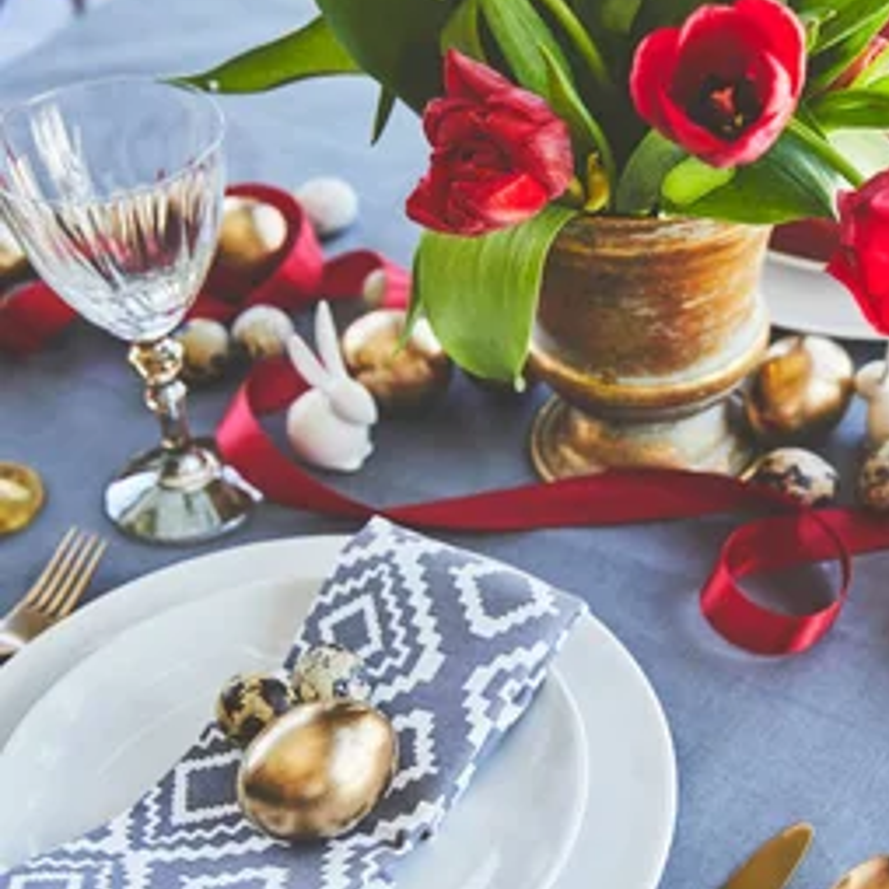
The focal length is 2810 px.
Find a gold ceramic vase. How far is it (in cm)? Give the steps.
Position in the image: (649, 344)
Endpoints: (593, 474), (691, 222)
Apparent size = sqrt((691 - 593)^2 + (474 - 222)^2) = 270 px
Physical size ≈ 10.1 cm
Distance from the camera = focal length * physical size / apparent size = 2810 * 10.1 / 270 = 105.1 cm
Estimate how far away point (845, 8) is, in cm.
96.8
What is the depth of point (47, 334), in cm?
119.0
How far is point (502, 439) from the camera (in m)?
1.143
